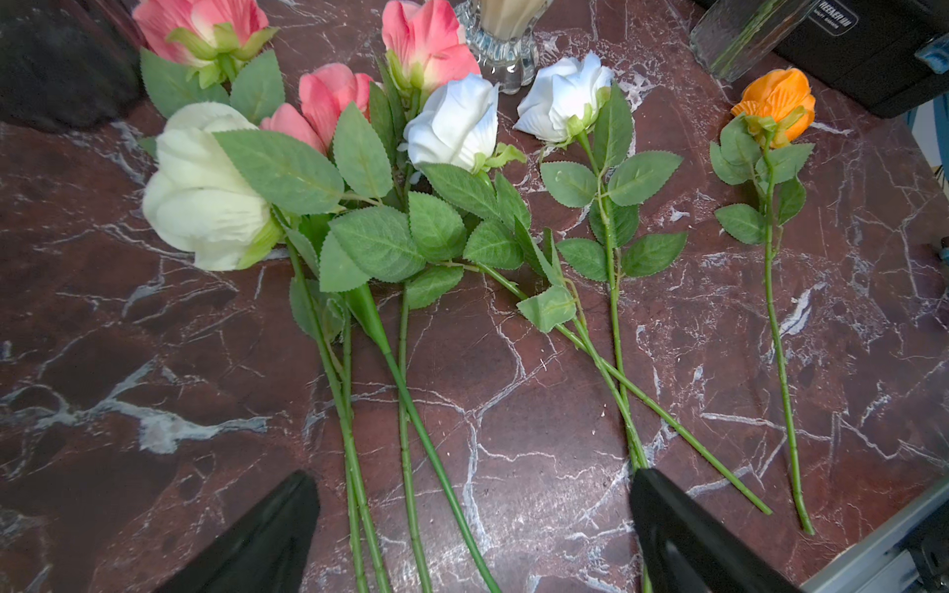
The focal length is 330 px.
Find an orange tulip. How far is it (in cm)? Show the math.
Location: (776, 97)
Endpoints: (754, 81), (807, 127)
Span in the image = sqrt((807 - 754)^2 + (127 - 81)^2) = 70 px
Real span ≈ 7.1 cm
Distance = focal length * real span / span in the image = 330 * 7.1 / 70 = 33.5 cm
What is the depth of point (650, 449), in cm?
26.5
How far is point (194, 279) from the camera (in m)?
0.21
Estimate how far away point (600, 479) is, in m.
0.25
